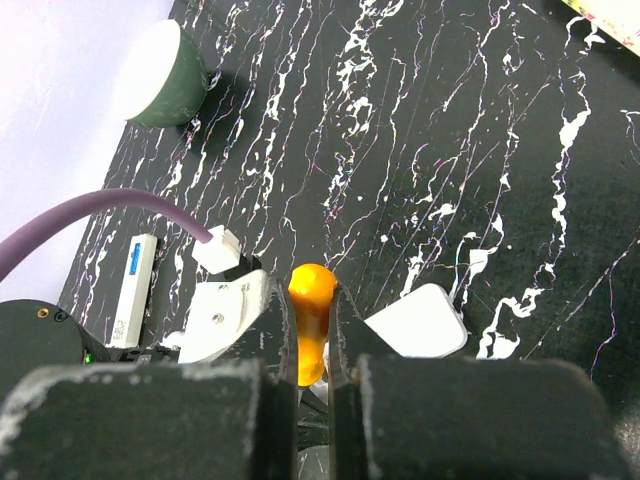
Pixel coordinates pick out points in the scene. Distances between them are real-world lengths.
The segment joining the point at 179,259 and the point at 290,147 has a length of two hundred five millimetres.
Between the point at 512,275 and the point at 34,23, the object deeper in the scene is the point at 34,23.
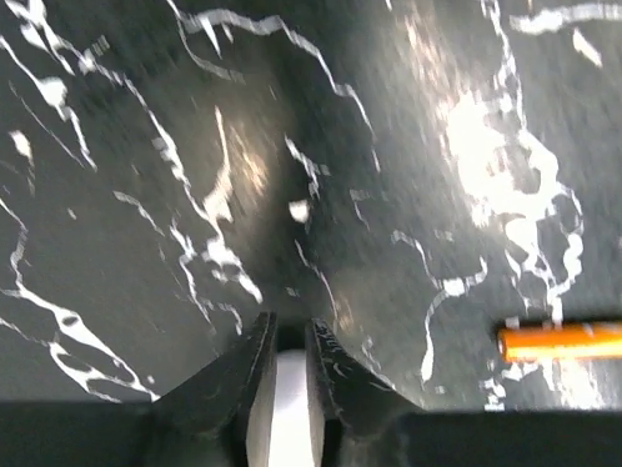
The segment joining the point at 232,311 and the point at 261,101 has a length of seventy-three millimetres.
Between the point at 232,311 and the point at 261,101, the object deeper in the scene is the point at 232,311.
